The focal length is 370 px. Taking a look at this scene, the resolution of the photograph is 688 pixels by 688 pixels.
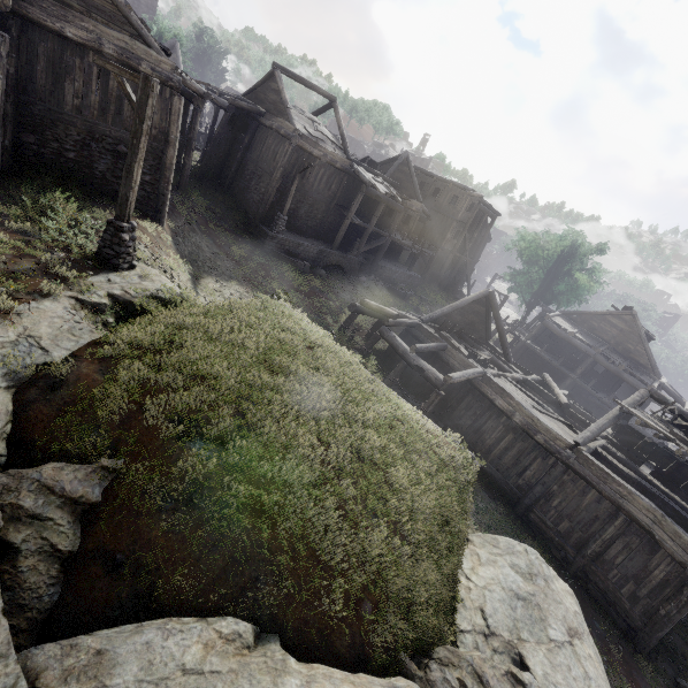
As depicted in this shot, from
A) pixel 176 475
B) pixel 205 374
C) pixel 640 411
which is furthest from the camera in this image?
pixel 640 411

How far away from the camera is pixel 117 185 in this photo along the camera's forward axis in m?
14.6

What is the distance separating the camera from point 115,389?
6536 mm

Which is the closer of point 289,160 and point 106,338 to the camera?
point 106,338

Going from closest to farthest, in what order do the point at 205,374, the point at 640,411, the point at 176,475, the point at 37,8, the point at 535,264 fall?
the point at 176,475 < the point at 205,374 < the point at 37,8 < the point at 640,411 < the point at 535,264

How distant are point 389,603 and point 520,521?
10.8 meters

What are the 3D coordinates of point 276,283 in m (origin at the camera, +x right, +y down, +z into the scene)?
(-3.76, -3.41, 20.65)

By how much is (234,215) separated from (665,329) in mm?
90940

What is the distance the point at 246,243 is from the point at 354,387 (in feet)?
54.0

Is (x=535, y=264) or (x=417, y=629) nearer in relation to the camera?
(x=417, y=629)

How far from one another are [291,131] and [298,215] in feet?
17.1

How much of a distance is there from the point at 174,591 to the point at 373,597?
2.98 metres

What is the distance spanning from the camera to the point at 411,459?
27.4 ft

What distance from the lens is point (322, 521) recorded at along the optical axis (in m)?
6.20

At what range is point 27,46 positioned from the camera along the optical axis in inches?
453

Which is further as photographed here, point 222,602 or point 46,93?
point 46,93

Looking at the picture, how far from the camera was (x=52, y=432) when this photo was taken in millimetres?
6056

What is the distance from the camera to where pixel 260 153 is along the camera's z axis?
81.0 feet

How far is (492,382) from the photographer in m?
16.4

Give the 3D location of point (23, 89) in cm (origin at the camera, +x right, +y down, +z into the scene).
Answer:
(-1030, -821, 1194)

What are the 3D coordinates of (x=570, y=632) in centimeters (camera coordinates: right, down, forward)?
(576, 732, 934)

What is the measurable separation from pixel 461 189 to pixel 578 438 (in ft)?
90.9

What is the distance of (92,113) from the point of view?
1308 centimetres
